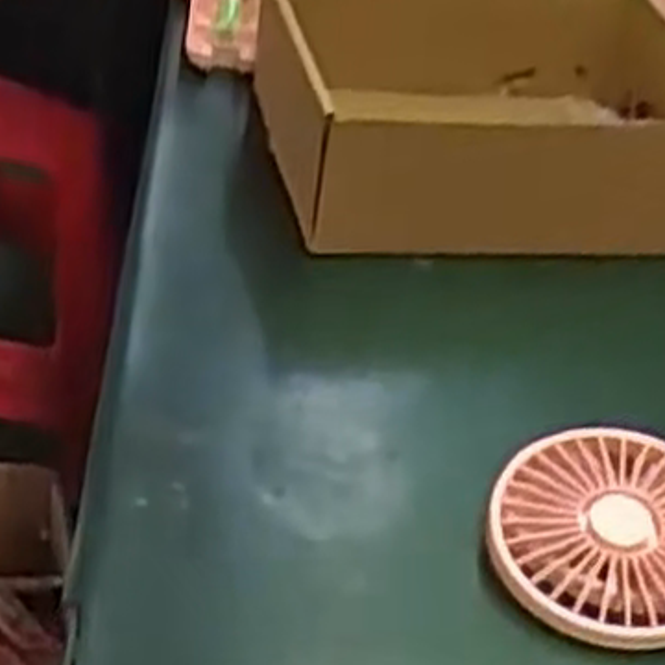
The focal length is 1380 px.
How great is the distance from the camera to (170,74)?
2.569 ft

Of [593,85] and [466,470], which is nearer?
[466,470]

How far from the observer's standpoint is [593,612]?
18.42 inches

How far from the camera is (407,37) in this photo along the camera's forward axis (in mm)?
754

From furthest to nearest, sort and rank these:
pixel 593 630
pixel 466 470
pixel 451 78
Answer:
pixel 451 78
pixel 466 470
pixel 593 630

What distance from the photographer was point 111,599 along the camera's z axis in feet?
1.516

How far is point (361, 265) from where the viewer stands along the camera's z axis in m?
0.649

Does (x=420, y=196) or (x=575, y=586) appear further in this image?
(x=420, y=196)

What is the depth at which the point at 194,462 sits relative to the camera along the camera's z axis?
508 millimetres

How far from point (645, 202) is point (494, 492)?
222mm

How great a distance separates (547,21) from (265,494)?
399mm

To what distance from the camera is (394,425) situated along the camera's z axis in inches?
21.67

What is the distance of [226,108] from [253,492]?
13.28 inches

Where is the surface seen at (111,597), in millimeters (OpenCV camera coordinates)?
(-75, 90, 463)

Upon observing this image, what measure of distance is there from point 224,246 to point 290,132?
0.142 m

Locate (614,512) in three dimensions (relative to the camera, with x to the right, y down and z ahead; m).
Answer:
(0.098, 0.063, 0.487)

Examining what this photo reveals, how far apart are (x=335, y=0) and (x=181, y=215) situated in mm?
142

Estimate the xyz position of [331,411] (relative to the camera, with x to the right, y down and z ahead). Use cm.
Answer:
(0.0, 3.2, 56.1)

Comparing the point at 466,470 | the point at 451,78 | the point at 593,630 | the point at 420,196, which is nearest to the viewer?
the point at 593,630

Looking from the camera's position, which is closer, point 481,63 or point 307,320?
point 307,320

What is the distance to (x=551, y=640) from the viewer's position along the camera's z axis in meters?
0.471

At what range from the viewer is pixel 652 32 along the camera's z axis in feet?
2.639

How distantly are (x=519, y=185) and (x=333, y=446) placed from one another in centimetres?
17.4
